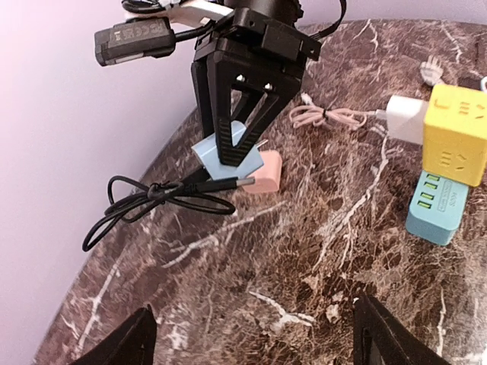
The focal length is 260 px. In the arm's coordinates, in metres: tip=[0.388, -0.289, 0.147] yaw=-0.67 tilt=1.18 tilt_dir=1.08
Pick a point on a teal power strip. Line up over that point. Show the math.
Teal power strip: pixel (435, 207)
Where the gripper would land: (307, 346)
Gap right in the picture ≈ 0.134 m
Gap up in the picture ≈ 0.079 m
Picture right, in the arm's axes = (cos(yaw), sin(yaw)) = (cos(-0.67), sin(-0.67)) = (0.784, -0.621)
Picture up, in the arm's axes = (-sin(yaw), cos(yaw)) = (0.621, 0.784)
Move = gap right · picture right + gap up · picture up = 0.134 · (0.784, -0.621) + 0.079 · (0.621, 0.784) = (0.154, -0.021) m
Goal = tip + move = (0.388, -0.289) + (0.154, -0.021) = (0.542, -0.310) m
Length of the move = √(0.154² + (-0.021)²) = 0.155 m
Lined up before moving (within 0.02 m)? 0.155 ≥ 0.02, so no
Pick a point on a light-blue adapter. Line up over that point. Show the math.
Light-blue adapter: pixel (207, 150)
Where the gripper would land: (307, 346)
Gap right in the picture ≈ -0.032 m
Gap up in the picture ≈ 0.125 m
Picture right, in the arm's axes = (cos(yaw), sin(yaw)) = (cos(-0.67), sin(-0.67)) = (0.784, -0.621)
Picture up, in the arm's axes = (-sin(yaw), cos(yaw)) = (0.621, 0.784)
Move = gap right · picture right + gap up · picture up = -0.032 · (0.784, -0.621) + 0.125 · (0.621, 0.784) = (0.053, 0.118) m
Goal = tip + move = (0.388, -0.289) + (0.053, 0.118) = (0.441, -0.171) m
Length of the move = √(0.053² + 0.118²) = 0.129 m
Lined up before moving (within 0.02 m)? 0.129 ≥ 0.02, so no
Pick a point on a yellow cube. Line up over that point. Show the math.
Yellow cube: pixel (456, 145)
Where the gripper would land: (307, 346)
Gap right in the picture ≈ 0.157 m
Gap up in the picture ≈ 0.100 m
Picture right, in the arm's axes = (cos(yaw), sin(yaw)) = (cos(-0.67), sin(-0.67)) = (0.784, -0.621)
Picture up, in the arm's axes = (-sin(yaw), cos(yaw)) = (0.621, 0.784)
Move = gap right · picture right + gap up · picture up = 0.157 · (0.784, -0.621) + 0.100 · (0.621, 0.784) = (0.185, -0.019) m
Goal = tip + move = (0.388, -0.289) + (0.185, -0.019) = (0.573, -0.308) m
Length of the move = √(0.185² + (-0.019)²) = 0.186 m
Lined up before moving (within 0.02 m)? 0.186 ≥ 0.02, so no
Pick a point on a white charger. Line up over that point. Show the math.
White charger: pixel (407, 117)
Where the gripper would land: (307, 346)
Gap right in the picture ≈ 0.137 m
Gap up in the picture ≈ 0.153 m
Picture right, in the arm's axes = (cos(yaw), sin(yaw)) = (cos(-0.67), sin(-0.67)) = (0.784, -0.621)
Picture up, in the arm's axes = (-sin(yaw), cos(yaw)) = (0.621, 0.784)
Move = gap right · picture right + gap up · picture up = 0.137 · (0.784, -0.621) + 0.153 · (0.621, 0.784) = (0.202, 0.035) m
Goal = tip + move = (0.388, -0.289) + (0.202, 0.035) = (0.590, -0.254) m
Length of the move = √(0.202² + 0.035²) = 0.205 m
Lined up before moving (within 0.02 m)? 0.205 ≥ 0.02, so no
